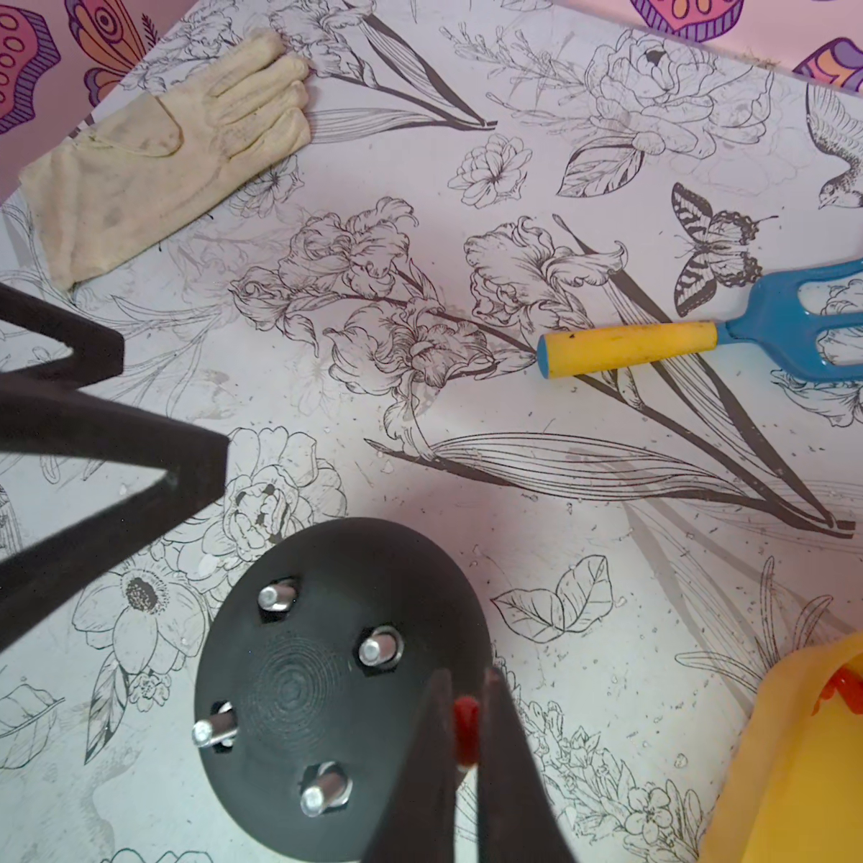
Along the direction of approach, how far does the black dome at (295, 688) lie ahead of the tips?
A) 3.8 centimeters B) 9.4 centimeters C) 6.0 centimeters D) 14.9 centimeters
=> A)
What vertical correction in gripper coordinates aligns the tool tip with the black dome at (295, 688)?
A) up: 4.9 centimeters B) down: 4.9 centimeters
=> B)
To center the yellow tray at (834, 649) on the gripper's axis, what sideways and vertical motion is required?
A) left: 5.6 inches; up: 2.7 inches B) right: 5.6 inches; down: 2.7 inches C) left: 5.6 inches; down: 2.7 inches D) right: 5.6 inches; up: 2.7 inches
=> B)
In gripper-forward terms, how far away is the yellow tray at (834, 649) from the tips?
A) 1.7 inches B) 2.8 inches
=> B)
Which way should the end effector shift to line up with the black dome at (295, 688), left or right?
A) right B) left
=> B)
